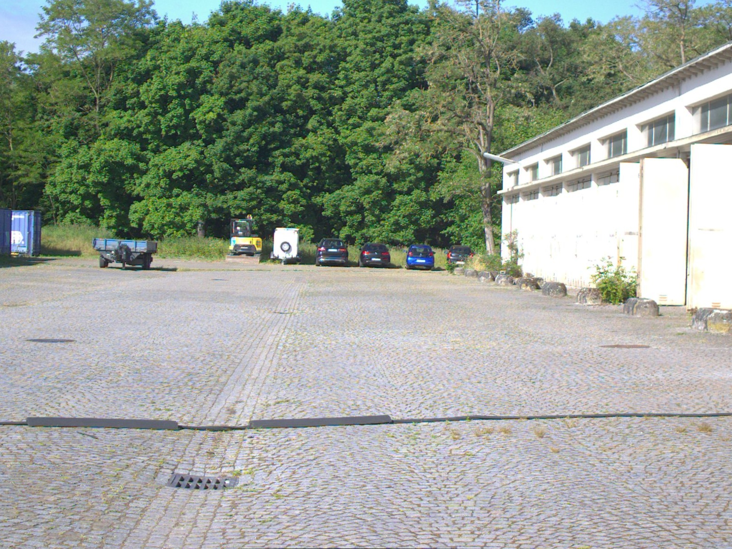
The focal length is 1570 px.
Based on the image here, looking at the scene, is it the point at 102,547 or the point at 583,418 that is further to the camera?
the point at 583,418

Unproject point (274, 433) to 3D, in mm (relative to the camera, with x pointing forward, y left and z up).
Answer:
(12897, 754, -1305)

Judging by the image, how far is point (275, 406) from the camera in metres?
15.0

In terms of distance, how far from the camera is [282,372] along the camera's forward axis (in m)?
18.7

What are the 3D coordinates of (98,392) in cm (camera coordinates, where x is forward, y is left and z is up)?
(1530, 262, -115)

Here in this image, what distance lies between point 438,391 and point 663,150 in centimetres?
2526

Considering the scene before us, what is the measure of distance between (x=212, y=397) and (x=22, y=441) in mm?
4041

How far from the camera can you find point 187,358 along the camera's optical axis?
20024mm

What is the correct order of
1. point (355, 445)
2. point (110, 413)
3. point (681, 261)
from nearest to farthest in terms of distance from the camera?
point (355, 445), point (110, 413), point (681, 261)

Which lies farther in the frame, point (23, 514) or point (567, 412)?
point (567, 412)

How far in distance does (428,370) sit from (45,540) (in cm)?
1127

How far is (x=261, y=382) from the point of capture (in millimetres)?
17524

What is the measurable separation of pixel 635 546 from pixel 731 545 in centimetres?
52

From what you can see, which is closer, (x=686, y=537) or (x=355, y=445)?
(x=686, y=537)

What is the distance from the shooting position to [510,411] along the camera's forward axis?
47.1 feet

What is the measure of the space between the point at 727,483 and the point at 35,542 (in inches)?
180

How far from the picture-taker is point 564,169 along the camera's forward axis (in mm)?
61900

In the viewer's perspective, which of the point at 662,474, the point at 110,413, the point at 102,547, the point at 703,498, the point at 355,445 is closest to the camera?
the point at 102,547

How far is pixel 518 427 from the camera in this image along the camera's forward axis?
13.2 meters

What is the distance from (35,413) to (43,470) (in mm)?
3127

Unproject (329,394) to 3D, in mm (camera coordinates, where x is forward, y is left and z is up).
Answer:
(16151, 378, -1223)

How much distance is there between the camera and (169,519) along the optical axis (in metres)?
9.07

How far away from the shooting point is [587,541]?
825 centimetres
